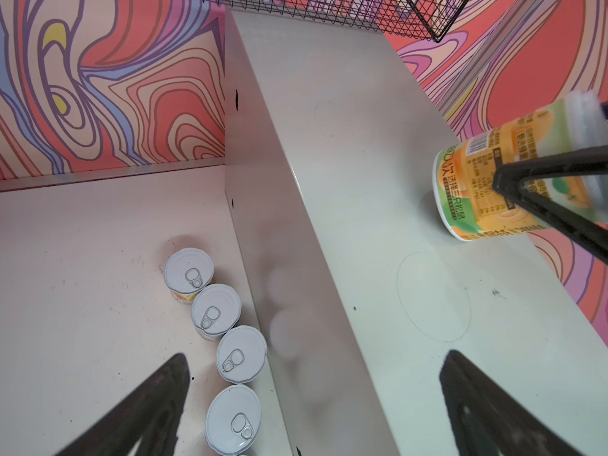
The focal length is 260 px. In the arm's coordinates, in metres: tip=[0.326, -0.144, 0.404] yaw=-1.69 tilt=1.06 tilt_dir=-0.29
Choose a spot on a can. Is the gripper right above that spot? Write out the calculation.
Can: pixel (478, 187)
Going straight down, the gripper lands at: (242, 392)
Error right in the image ≈ 0.117 m
Error up in the image ≈ 0.105 m
Image right, in the arm's axes = (cos(yaw), sin(yaw)) = (cos(-1.69), sin(-1.69)) = (-0.119, -0.993)
Image up, in the arm's axes = (-sin(yaw), cos(yaw)) = (0.993, -0.119)
Move = error right × image right + error up × image up = 0.117 × (-0.119, -0.993) + 0.105 × (0.993, -0.119) = (0.090, -0.129) m
Target = tip + move = (0.326, -0.144) + (0.090, -0.129) = (0.416, -0.273) m
Distance to move = √(0.090² + (-0.129)²) = 0.157 m
Lined up (within 0.02 m)? 0.157 ≥ 0.02, so no
